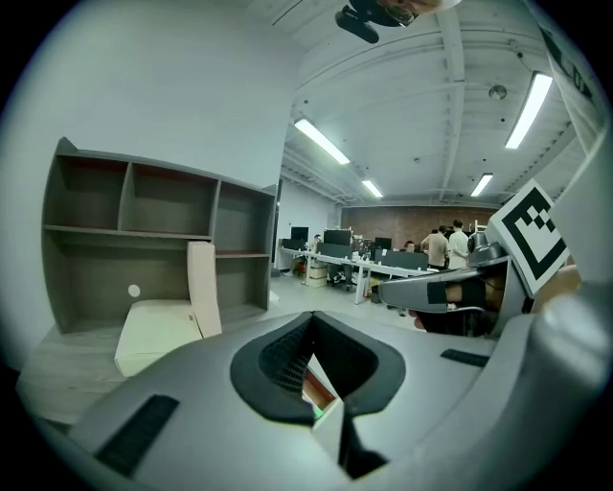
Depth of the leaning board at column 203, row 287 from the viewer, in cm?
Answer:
33.9 cm
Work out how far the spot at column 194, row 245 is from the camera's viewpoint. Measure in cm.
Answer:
34.0 cm
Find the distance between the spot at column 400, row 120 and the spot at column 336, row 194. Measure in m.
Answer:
3.185 m
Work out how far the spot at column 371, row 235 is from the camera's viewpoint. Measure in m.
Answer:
4.783 m
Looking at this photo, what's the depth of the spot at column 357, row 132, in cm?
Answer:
191.4 cm
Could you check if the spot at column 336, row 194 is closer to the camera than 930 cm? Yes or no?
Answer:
yes
